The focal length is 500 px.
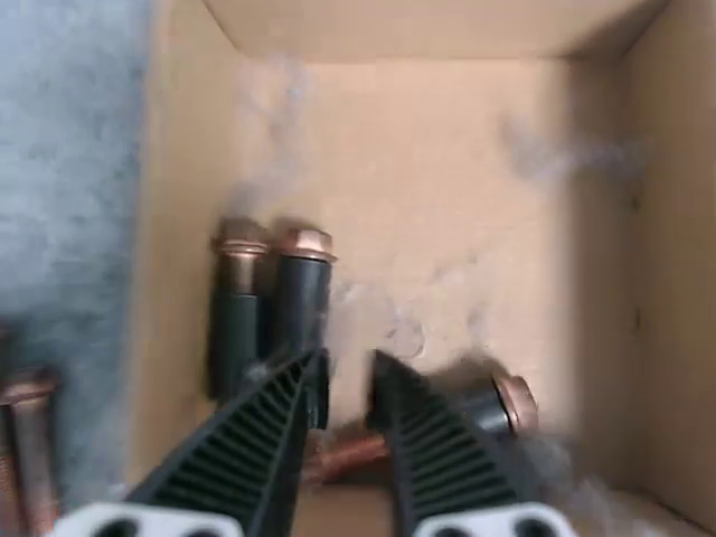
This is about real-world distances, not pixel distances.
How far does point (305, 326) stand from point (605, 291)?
0.106 m

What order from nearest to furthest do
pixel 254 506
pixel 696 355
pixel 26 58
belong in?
pixel 254 506
pixel 696 355
pixel 26 58

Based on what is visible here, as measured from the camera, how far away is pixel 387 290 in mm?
184

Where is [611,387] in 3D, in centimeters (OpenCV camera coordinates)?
(8.2, 4.1, 17.4)

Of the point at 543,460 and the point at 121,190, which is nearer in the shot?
the point at 543,460

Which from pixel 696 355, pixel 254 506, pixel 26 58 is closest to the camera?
pixel 254 506

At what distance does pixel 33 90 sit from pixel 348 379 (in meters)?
0.176

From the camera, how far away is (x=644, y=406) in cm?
17.2

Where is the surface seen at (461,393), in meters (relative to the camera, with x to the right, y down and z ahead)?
(0.030, 0.042, 0.169)

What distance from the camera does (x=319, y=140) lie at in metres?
0.193

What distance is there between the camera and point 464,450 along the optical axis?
9.2cm

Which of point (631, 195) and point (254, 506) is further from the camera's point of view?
point (631, 195)

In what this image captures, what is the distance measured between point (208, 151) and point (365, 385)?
0.312ft

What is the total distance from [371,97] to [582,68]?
0.262 feet

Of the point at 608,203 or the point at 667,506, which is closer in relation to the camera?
the point at 667,506

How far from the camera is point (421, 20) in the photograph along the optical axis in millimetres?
176

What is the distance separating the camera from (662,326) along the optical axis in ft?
0.548

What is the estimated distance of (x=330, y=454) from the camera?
168 millimetres

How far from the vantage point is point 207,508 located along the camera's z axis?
78 millimetres

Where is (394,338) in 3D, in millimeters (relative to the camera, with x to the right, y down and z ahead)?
(8, 25, 181)

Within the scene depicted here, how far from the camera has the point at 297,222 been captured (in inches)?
7.43

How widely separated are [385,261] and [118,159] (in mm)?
114

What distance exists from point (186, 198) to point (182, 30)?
0.048 meters
